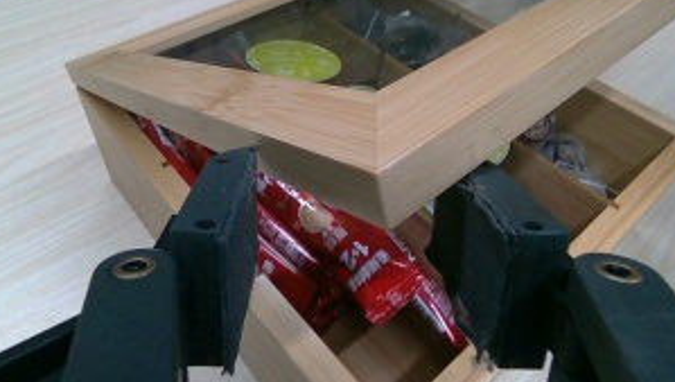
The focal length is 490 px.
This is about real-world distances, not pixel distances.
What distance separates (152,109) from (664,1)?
6.70 inches

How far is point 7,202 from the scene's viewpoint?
0.28 meters

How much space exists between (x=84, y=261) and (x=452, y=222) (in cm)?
23.7

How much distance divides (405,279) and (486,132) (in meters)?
0.10

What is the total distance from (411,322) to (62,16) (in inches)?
15.61

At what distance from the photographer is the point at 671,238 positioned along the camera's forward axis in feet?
1.00

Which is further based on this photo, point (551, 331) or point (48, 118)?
point (48, 118)

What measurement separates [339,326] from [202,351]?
0.566 feet

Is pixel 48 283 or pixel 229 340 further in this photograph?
pixel 48 283

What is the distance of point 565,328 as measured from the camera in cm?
7.1

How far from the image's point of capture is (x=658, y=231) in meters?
0.31

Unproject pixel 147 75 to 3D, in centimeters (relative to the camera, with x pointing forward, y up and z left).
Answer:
(19.2, 4.7, 7.7)

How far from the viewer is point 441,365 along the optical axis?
238 millimetres

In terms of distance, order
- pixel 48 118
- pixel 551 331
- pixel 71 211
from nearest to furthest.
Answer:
pixel 551 331 → pixel 71 211 → pixel 48 118

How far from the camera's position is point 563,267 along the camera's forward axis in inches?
2.91

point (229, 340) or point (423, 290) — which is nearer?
point (229, 340)

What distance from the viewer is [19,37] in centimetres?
39.2

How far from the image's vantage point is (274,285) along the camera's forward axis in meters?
0.18

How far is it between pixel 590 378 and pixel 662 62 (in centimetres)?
45.3

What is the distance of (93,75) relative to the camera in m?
0.22

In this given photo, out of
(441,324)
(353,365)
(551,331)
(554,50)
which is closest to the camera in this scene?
(551,331)

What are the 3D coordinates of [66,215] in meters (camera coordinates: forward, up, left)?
(0.281, -0.015, 0.161)

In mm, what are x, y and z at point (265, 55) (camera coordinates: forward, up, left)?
(266, 75, 40)
